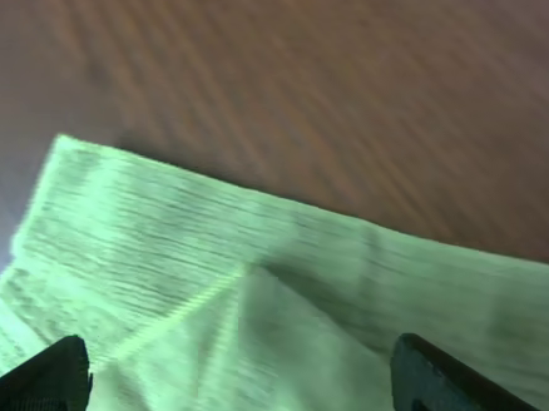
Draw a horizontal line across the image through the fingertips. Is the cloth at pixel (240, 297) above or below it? above
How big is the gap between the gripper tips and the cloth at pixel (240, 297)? 9.1 centimeters
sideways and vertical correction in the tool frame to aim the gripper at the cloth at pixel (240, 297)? 0.2 centimeters right, then 3.8 centimeters down
